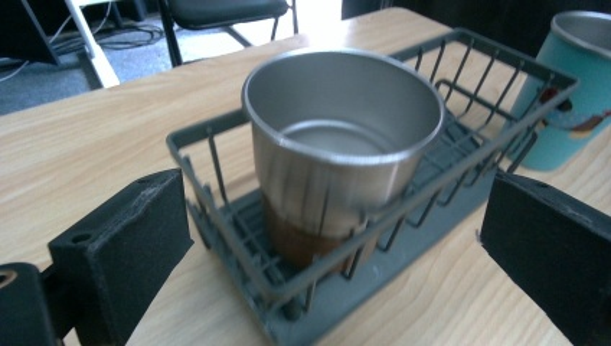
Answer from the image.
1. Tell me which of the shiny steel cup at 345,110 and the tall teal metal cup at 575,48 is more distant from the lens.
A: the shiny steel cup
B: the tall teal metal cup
B
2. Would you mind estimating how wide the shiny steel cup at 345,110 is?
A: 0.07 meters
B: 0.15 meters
A
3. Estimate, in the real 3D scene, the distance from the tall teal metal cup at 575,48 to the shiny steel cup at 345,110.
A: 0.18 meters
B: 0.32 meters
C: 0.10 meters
A
